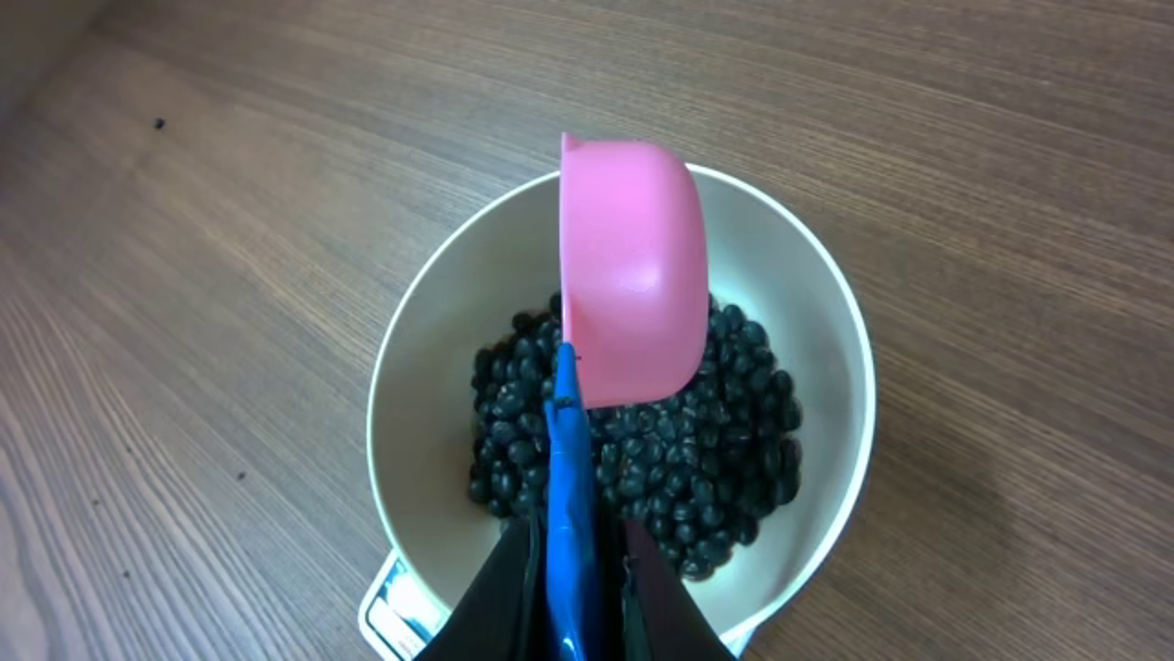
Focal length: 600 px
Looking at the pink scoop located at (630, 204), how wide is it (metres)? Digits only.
0.035
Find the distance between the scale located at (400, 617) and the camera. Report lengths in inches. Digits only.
10.8
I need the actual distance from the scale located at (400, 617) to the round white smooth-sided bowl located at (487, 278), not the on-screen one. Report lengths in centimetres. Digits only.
16.3
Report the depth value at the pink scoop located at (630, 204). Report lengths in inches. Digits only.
5.5
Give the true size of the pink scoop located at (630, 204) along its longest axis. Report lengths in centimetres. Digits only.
6.6
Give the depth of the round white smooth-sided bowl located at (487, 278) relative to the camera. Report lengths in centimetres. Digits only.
24.7
